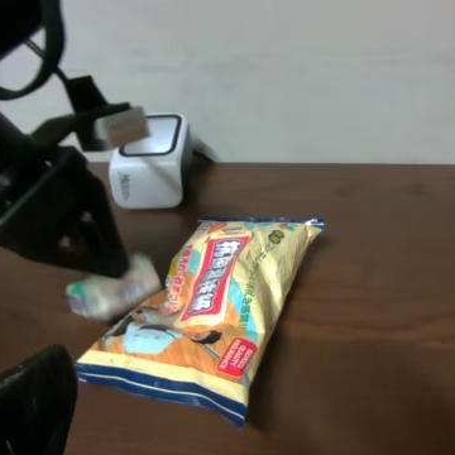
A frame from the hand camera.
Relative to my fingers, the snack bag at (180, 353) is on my left.
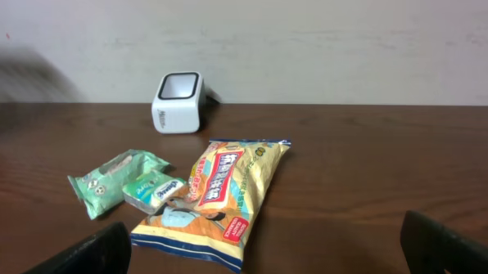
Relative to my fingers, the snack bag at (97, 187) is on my left.
